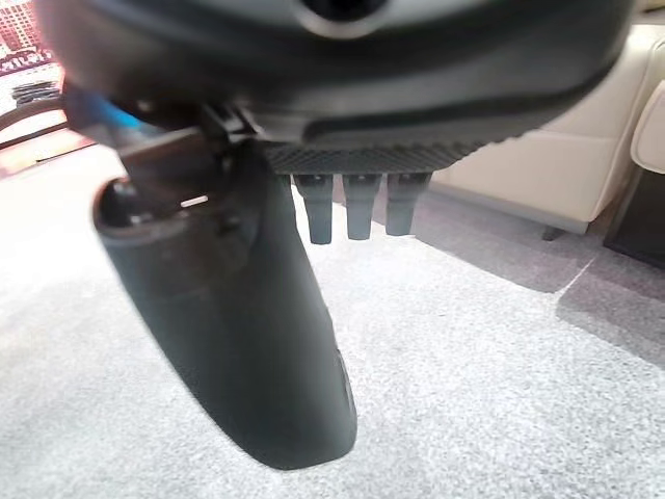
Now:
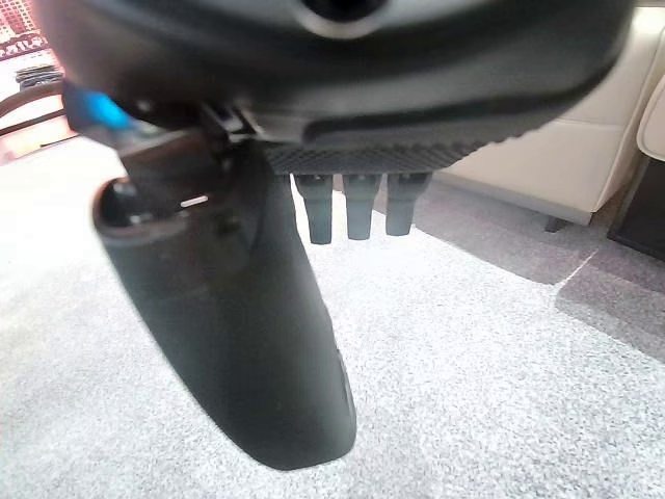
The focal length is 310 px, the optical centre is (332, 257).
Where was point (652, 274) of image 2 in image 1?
[648, 282]
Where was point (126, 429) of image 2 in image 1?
[129, 449]
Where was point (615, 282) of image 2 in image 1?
[614, 289]
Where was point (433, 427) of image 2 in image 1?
[441, 440]
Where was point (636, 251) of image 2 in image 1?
[632, 258]
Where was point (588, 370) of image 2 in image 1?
[591, 378]
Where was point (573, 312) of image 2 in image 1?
[574, 320]
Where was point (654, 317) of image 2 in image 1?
[652, 324]
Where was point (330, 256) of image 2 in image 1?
[332, 267]
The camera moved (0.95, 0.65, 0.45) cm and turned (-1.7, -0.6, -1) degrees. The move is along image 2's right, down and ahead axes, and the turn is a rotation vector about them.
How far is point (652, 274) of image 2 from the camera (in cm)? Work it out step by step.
Match in image 1: (648, 282)
Lens distortion: small
Without the rotation = (648, 282) rotated by (1.7, 0.6, 1) degrees = (654, 279)
Disparity in y = 279 − 274 = 5 px, too small to triangulate
Depth ≈ 50.6 cm
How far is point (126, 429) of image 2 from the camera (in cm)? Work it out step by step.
Match in image 1: (129, 449)
Lens distortion: small
Without the rotation = (129, 449) rotated by (1.7, 0.6, 1) degrees = (134, 432)
Disparity in x = 134 − 126 = 8 px, too small to triangulate
Depth ≈ 45.8 cm
